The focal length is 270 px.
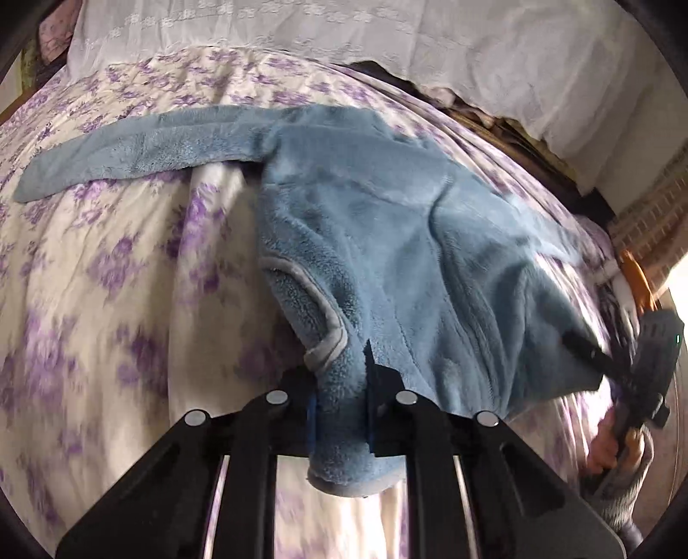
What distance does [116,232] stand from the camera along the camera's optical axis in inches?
5.78

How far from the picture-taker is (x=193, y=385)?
0.12m

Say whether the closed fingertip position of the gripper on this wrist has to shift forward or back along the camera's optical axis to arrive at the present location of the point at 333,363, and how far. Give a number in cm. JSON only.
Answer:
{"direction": "back", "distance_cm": 3.5}

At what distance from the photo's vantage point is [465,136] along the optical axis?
1.491 feet

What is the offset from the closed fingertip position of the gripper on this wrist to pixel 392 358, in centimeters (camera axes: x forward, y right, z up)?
(1.2, 2.9, -0.8)

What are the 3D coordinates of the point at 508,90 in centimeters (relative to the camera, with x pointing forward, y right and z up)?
(48.0, 47.3, 53.7)

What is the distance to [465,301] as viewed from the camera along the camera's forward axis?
0.20 meters

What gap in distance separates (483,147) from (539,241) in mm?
243

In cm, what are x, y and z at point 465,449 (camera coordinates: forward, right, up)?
(6.1, 3.7, -5.0)

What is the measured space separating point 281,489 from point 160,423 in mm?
74

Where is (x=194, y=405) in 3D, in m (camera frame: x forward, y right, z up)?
(0.111, -0.076, -0.064)

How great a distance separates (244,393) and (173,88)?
0.46 m

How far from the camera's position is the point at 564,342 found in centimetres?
17.8

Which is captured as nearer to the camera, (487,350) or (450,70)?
(487,350)

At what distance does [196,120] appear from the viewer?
0.701 feet

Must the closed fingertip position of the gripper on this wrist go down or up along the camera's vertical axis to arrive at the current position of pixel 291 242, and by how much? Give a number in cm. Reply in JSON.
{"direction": "up", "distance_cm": 5.6}

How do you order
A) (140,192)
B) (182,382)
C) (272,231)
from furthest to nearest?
1. (140,192)
2. (272,231)
3. (182,382)

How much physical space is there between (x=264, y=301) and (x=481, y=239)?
22.8cm

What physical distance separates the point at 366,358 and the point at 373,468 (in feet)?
0.14

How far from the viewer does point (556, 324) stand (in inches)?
7.57

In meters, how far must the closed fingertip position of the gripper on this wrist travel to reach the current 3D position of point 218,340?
0.07

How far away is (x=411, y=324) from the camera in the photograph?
0.560 ft

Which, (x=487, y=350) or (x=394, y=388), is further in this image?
(x=487, y=350)

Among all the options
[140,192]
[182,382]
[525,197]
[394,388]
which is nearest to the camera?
[394,388]

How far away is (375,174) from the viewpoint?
8.82 inches

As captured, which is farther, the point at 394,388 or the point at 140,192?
the point at 140,192

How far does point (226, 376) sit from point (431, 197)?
241 millimetres
